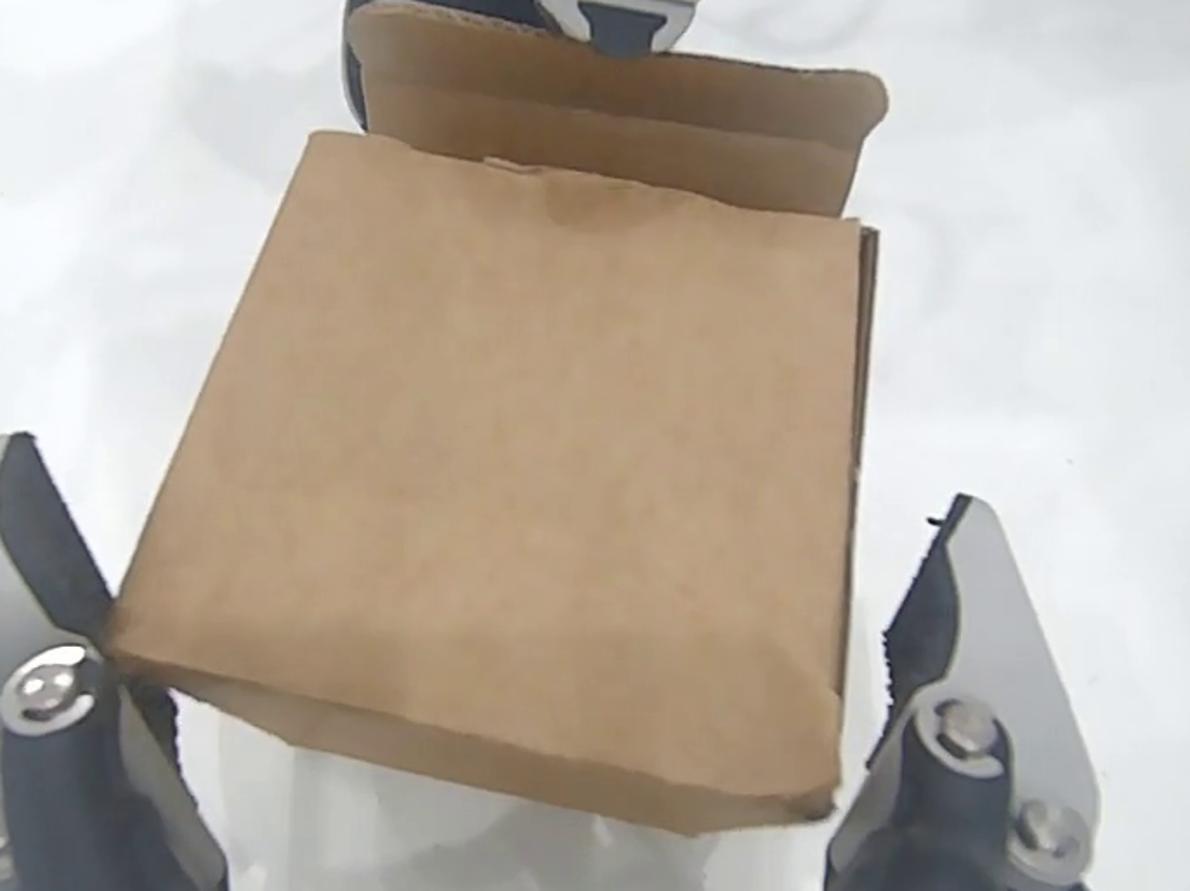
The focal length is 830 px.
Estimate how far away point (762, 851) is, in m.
0.150
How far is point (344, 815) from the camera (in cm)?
15.5
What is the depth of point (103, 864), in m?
0.068
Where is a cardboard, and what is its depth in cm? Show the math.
Location: (507, 503)
Endpoints: (212, 366), (856, 466)
Span in the image = sqrt((856 - 212)^2 + (466 - 366)^2) = 652 px
True span: about 8.4 cm
Depth = focal length * true span / span in the image = 830 * 8.4 / 652 = 10.7 cm
